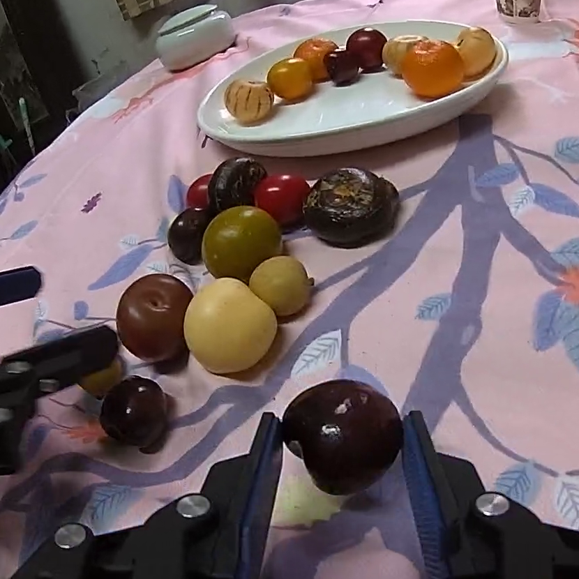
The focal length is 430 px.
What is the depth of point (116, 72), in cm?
100.2
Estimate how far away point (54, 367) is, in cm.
12.4
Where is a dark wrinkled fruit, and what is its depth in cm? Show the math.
Location: (340, 425)
Edge pixels: (311, 387), (379, 477)
Size in the image = √((379 − 311)² + (477 − 387)²) = 113 px
True size ≈ 3.0 cm
Depth = focal length × true size / size in the image = 430 × 3.0 / 113 = 11.4 cm
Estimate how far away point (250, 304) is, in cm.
16.6
